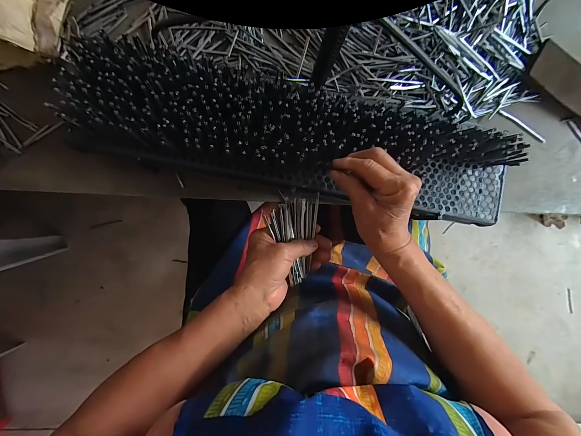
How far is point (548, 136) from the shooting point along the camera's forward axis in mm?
493

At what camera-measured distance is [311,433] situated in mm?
154

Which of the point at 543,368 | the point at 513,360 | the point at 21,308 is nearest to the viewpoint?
the point at 513,360

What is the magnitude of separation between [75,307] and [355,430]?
1076 millimetres

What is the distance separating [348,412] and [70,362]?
111.2cm

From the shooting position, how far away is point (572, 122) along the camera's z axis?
19.46 inches

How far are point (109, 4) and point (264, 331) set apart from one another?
54.7 cm

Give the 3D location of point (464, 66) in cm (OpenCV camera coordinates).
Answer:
(29.5, -25.7, 45.4)

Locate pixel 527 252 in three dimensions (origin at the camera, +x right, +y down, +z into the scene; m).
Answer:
(0.934, 0.136, 1.057)

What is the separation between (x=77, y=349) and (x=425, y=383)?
3.604ft

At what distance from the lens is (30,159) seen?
0.417 m

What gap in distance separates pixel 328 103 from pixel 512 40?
393 millimetres

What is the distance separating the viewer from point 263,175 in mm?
373

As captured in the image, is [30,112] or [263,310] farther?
[30,112]

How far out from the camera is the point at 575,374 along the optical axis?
1065mm

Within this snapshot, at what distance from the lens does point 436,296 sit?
0.938ft

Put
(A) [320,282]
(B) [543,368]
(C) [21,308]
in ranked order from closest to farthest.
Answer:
(A) [320,282] < (C) [21,308] < (B) [543,368]

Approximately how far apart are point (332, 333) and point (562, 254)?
131.3cm

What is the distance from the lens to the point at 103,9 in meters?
0.423

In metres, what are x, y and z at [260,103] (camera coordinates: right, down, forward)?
(-0.037, -0.138, 0.323)

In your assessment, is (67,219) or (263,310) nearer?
(263,310)

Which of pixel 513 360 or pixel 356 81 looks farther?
pixel 356 81

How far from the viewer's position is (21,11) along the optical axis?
36.6cm
